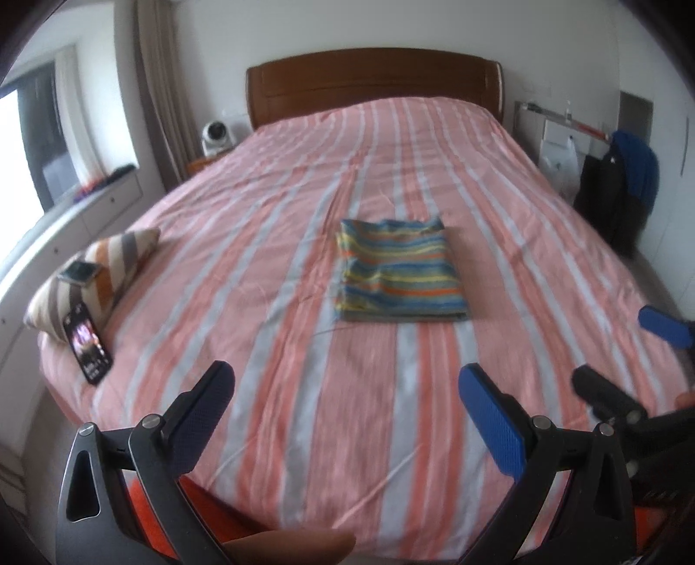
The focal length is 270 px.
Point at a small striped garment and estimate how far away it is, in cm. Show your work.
Position in the image: (400, 272)
Endpoints: (341, 271), (454, 268)
Size in pixels = sqrt((454 - 341)**2 + (271 - 268)**2) = 113 px
True size ~ 18.1 cm
Depth = focal length * true size / size in pixels = 270 * 18.1 / 113 = 43.2 cm
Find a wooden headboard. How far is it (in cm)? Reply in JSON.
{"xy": [374, 83], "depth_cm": 139.8}
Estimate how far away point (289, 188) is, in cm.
74.7
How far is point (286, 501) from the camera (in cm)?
21.3
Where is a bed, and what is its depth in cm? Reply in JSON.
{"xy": [269, 244], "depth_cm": 52.4}
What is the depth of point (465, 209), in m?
0.600
